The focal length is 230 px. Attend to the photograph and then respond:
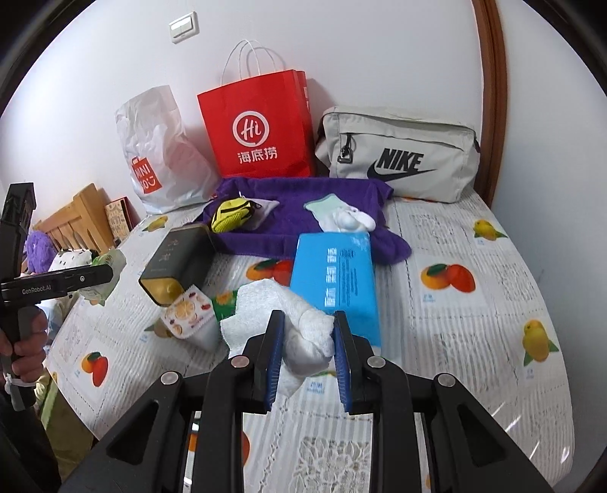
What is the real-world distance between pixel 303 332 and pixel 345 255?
156 mm

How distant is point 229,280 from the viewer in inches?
13.12

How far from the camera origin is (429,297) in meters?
0.26

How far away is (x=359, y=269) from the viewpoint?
0.24m

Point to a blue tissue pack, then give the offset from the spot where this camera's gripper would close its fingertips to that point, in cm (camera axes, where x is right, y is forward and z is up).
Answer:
(333, 275), offset (2.4, 10.4, 1.9)

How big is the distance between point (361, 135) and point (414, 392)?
460 mm

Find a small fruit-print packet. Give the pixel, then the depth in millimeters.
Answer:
[189, 311], 250 millimeters

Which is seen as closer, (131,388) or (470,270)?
(131,388)

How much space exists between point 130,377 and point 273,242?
289 millimetres

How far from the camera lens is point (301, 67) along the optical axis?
432 millimetres

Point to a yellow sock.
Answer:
[228,214]

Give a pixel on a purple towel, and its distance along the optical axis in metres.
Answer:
(296, 223), 0.407 metres

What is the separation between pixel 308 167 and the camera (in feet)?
1.66

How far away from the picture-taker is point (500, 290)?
24.6 cm

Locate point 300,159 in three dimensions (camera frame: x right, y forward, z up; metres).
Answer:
(-0.018, 0.489, 0.218)

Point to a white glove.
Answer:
(341, 212)

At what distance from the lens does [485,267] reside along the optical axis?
28.2 cm

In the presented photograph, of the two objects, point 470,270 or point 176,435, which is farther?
point 470,270

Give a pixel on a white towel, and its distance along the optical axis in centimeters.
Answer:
(288, 321), 11.5 centimeters

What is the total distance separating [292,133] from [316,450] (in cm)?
52.8

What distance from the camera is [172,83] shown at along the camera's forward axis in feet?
1.48

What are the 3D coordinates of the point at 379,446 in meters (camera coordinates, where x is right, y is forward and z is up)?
(0.017, 0.041, -0.046)

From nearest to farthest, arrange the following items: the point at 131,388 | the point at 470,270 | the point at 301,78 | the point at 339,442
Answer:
the point at 339,442
the point at 131,388
the point at 470,270
the point at 301,78
